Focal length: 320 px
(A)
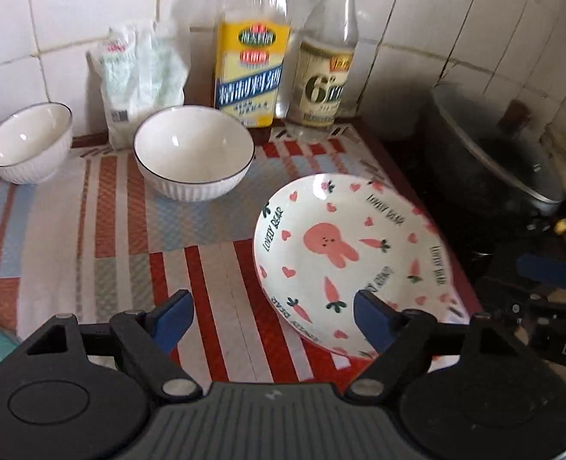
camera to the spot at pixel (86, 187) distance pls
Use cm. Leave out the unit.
32.7
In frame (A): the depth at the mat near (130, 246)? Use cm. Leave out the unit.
29.9
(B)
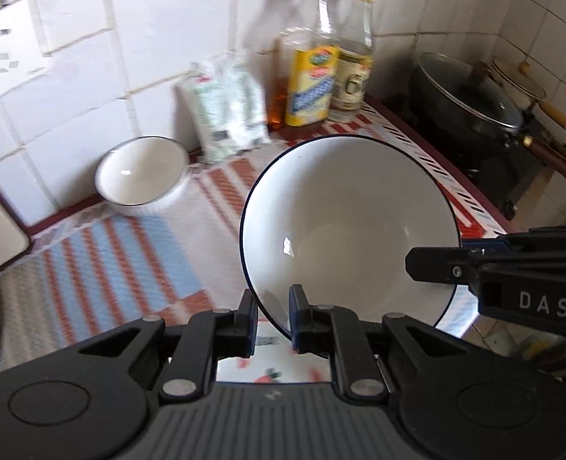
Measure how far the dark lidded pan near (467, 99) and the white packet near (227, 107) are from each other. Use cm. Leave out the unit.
43.1
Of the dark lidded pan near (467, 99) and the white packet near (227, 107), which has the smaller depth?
white packet
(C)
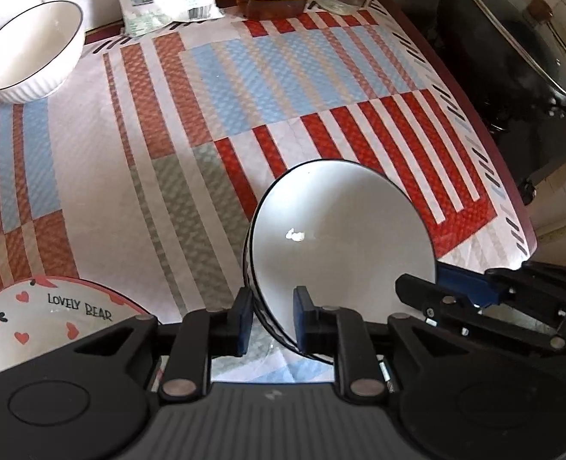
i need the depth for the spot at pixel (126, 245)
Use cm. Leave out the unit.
21.8
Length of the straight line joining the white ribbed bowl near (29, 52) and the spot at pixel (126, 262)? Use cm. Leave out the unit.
24.2
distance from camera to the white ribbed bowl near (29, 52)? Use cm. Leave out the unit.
20.6
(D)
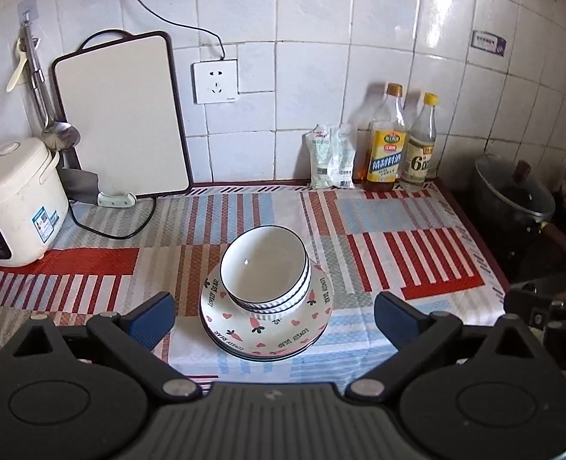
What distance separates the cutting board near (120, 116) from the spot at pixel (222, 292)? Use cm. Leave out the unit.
42.2
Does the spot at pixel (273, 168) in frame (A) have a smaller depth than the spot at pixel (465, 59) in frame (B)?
Yes
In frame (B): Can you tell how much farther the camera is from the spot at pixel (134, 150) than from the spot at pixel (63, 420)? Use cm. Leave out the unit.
34.5
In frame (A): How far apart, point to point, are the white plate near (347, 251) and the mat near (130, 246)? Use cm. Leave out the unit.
22.5
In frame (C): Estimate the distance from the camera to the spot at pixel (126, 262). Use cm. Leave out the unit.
21.5
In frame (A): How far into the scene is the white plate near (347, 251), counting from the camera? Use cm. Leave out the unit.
33.6
